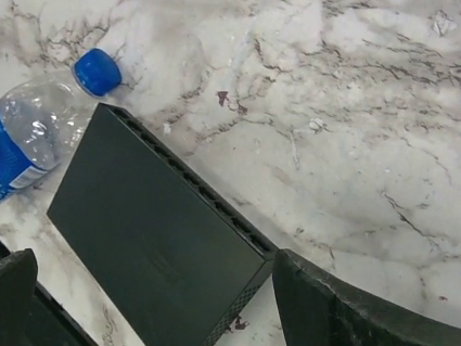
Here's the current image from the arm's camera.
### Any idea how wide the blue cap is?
0.031 m

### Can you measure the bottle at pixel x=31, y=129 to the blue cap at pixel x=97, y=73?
0.078 m

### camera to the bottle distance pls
0.334 m

